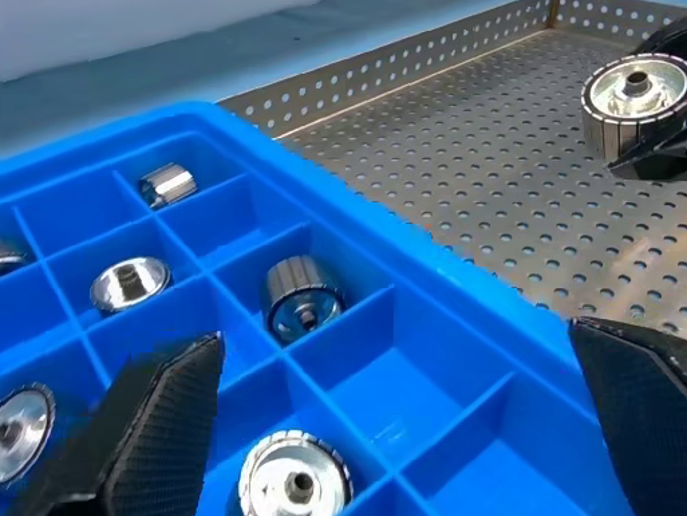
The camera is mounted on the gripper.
the held roller at (640, 86) depth from viewpoint - 6.7 inches
the held roller at (640, 86) → the spot at (415, 339) length - 4.6 inches
the spot at (430, 388) z-depth - 8.0 inches
further back: the spot at (34, 329) or the spot at (3, 477) - The spot at (34, 329)
sensor-to-spot at (328, 207) distance - 8.6 inches
